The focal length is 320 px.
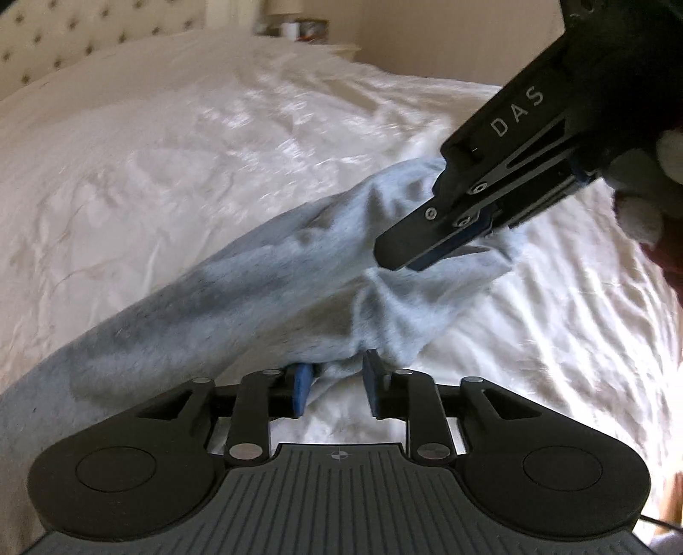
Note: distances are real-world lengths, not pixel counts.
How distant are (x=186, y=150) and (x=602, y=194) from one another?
61.0 cm

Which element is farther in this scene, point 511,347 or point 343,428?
point 511,347

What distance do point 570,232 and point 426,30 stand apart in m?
1.538

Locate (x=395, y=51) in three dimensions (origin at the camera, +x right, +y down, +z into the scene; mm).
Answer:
(323, -1313, 1391)

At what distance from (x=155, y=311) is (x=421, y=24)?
1802 millimetres

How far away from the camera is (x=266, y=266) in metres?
0.212

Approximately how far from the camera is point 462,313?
23.4cm

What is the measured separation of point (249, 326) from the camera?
0.196 m

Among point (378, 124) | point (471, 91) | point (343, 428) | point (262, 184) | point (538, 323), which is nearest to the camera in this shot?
point (343, 428)

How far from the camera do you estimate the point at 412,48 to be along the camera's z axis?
1.315 metres

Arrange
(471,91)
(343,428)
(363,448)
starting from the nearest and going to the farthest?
1. (363,448)
2. (343,428)
3. (471,91)

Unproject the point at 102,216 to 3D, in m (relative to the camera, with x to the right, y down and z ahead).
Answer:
(-0.251, -0.073, 0.261)

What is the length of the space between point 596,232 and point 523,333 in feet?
0.816

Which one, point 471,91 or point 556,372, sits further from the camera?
point 471,91

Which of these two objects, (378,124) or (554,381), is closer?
(554,381)

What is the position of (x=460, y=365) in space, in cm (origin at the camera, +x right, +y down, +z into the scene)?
(8.5, 5.6, 20.3)

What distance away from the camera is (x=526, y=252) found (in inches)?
11.74

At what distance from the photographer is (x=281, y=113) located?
1.509 ft

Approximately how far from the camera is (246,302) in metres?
0.204

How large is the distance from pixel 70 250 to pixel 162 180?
134 mm

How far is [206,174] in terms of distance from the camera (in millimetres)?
324

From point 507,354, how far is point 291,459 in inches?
8.20

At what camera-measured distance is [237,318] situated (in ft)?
0.648
